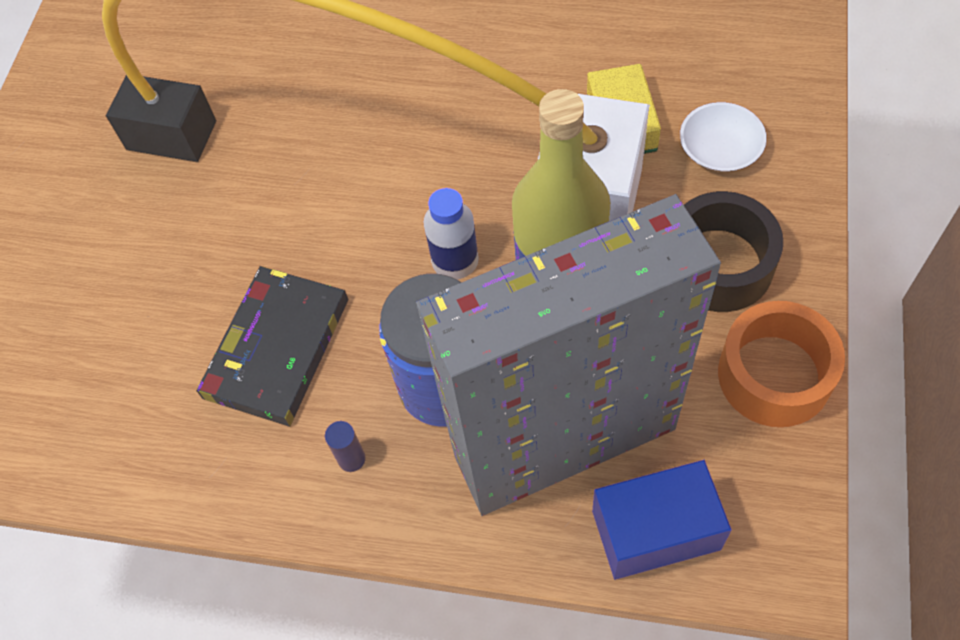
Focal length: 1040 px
The bottle at (450, 234) — depth (cm)? A rough figure will do. Leave out the unit.

93

Is the distance from the camera to the box at (570, 351) greater than the distance to the block at (660, 519)?

no

What distance separates the spot at pixel (850, 161) from the camera (cm)? A rough figure will do. Leave out the unit.

186

Please report the distance between the lens and the spot at pixel (287, 397). Measure in cm. A rough figure will do. Leave out the unit.

92

Can you tell how far the spot at pixel (451, 345) is from the camera (cm)? A rough figure will do. Leave out the unit.

64

Am I right that the spot at pixel (567, 420) is closer to the camera than the spot at pixel (607, 107), or not?

yes

Find the real distance, not the image one, between the bottle at (450, 234) and the spot at pixel (451, 345). Measure in cm. A rough figure will do. Leave out the unit.

30

Which is the closer of the two, the spot at pixel (366, 628) or the spot at pixel (711, 168)?

spot at pixel (711, 168)

